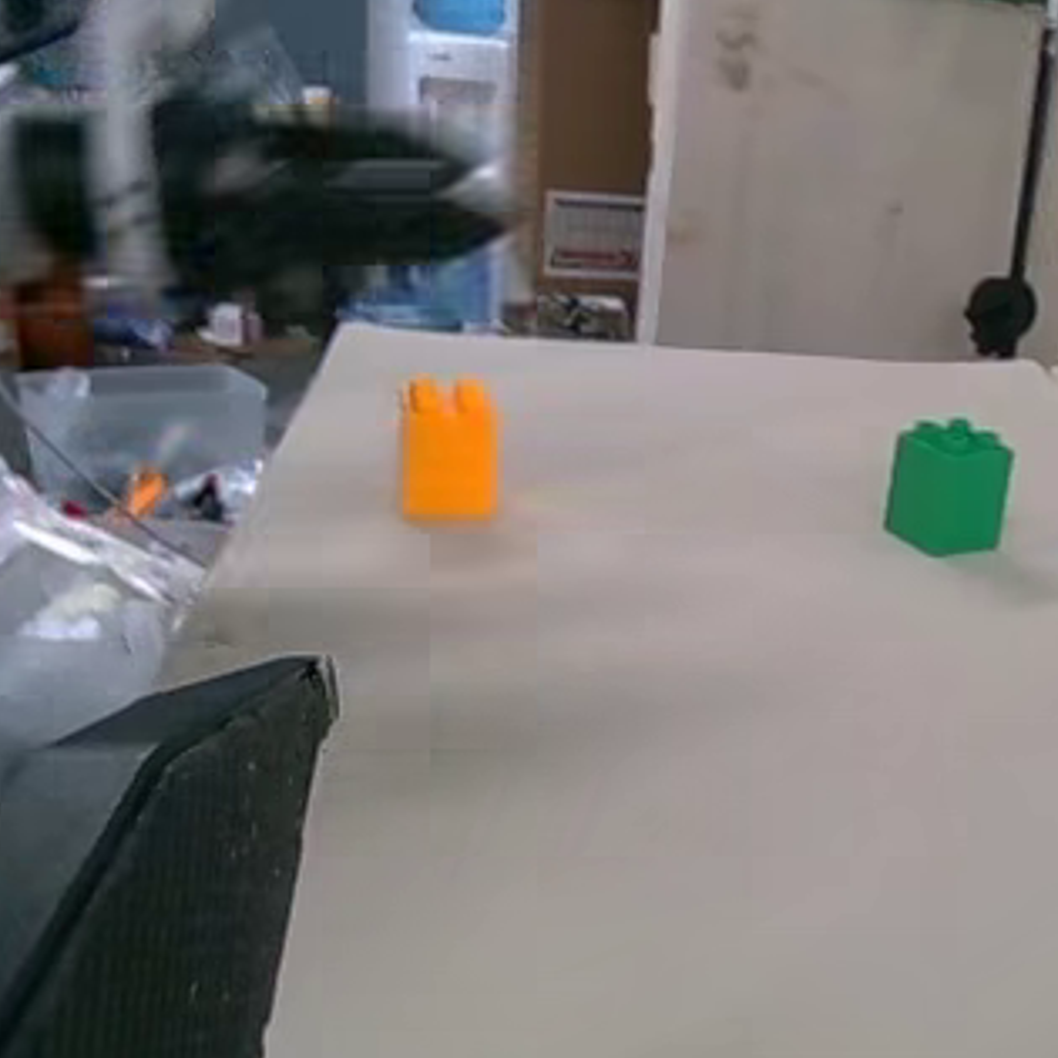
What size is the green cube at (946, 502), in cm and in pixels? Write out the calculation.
True size ~ 5.2 cm
Edges: (938, 556), (959, 420)
Size in the image = sqrt((959 - 938)**2 + (556 - 420)**2) = 138 px
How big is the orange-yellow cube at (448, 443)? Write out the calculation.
True size ~ 4.3 cm
Edges: (448, 398), (448, 518)
Size in the image = 518 - 398 = 120 px
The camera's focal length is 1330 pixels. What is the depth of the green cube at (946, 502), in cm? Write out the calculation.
Depth = focal length * true size / size in the image = 1330 * 5.2 / 138 = 50.1 cm
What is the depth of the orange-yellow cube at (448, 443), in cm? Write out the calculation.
Depth = focal length * true size / size in the image = 1330 * 4.3 / 120 = 47.7 cm
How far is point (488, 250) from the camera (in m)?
0.37
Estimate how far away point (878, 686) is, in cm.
37.9
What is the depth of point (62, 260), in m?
0.37
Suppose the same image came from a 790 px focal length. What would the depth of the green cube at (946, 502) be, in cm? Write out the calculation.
Depth = focal length * true size / size in the image = 790 * 5.2 / 138 = 29.8 cm
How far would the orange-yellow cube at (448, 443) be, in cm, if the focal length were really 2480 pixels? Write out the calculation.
Depth = focal length * true size / size in the image = 2480 * 4.3 / 120 = 88.9 cm
